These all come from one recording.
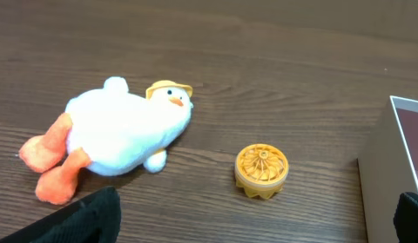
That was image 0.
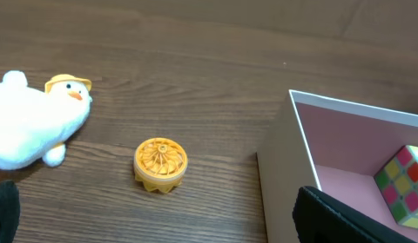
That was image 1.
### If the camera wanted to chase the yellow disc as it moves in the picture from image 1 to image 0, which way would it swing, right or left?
right

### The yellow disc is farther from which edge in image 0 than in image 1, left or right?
left

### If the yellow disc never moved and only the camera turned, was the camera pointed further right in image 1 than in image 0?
yes

